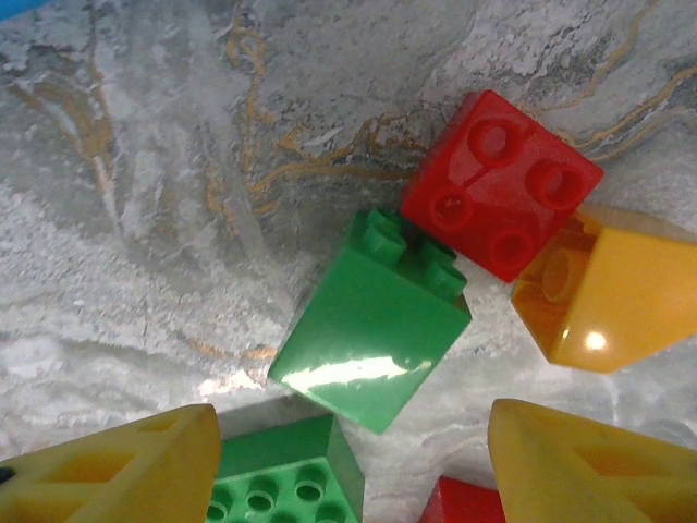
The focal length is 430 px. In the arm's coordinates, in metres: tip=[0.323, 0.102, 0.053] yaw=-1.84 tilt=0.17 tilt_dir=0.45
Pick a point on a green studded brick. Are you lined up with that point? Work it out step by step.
Green studded brick: pixel (285, 479)
Spot straight below the gripper: (357, 405)
Gap right in the picture ≈ -0.024 m
Gap up in the picture ≈ -0.039 m
Picture right, in the arm's axes = (cos(yaw), sin(yaw)) = (cos(-1.84), sin(-1.84)) = (-0.266, -0.964)
Picture up, in the arm's axes = (-sin(yaw), cos(yaw)) = (0.964, -0.266)
Move = gap right * picture right + gap up * picture up = -0.024 * (-0.266, -0.964) + (-0.039) * (0.964, -0.266) = (-0.031, 0.034) m
New position = tip + move = (0.323, 0.102) + (-0.031, 0.034) = (0.292, 0.136) m
Distance to move = sqrt((-0.031)^2 + 0.034^2) = 0.046 m
Lined up (within 0.02 m)? 0.046 >= 0.02, so no
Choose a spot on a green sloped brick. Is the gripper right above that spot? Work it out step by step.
Green sloped brick: pixel (370, 328)
Spot straight below the gripper: (357, 405)
Gap right in the picture ≈ 0.004 m
Gap up in the picture ≈ 0.021 m
Picture right, in the arm's axes = (cos(yaw), sin(yaw)) = (cos(-1.84), sin(-1.84)) = (-0.266, -0.964)
Picture up, in the arm's axes = (-sin(yaw), cos(yaw)) = (0.964, -0.266)
Move = gap right * picture right + gap up * picture up = 0.004 * (-0.266, -0.964) + 0.021 * (0.964, -0.266) = (0.019, -0.009) m
New position = tip + move = (0.323, 0.102) + (0.019, -0.009) = (0.342, 0.093) m
Distance to move = sqrt(0.019^2 + (-0.009)^2) = 0.021 m
Lined up (within 0.02 m)? 0.021 >= 0.02, so no
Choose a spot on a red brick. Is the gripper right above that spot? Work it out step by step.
Red brick: pixel (500, 185)
Spot straight below the gripper: (357, 405)
Gap right in the picture ≈ 0.031 m
Gap up in the picture ≈ 0.050 m
Picture right, in the arm's axes = (cos(yaw), sin(yaw)) = (cos(-1.84), sin(-1.84)) = (-0.266, -0.964)
Picture up, in the arm's axes = (-sin(yaw), cos(yaw)) = (0.964, -0.266)
Move = gap right * picture right + gap up * picture up = 0.031 * (-0.266, -0.964) + 0.050 * (0.964, -0.266) = (0.040, -0.043) m
New position = tip + move = (0.323, 0.102) + (0.040, -0.043) = (0.363, 0.059) m
Distance to move = sqrt(0.040^2 + (-0.043)^2) = 0.059 m
Lined up (within 0.02 m)? 0.059 >= 0.02, so no
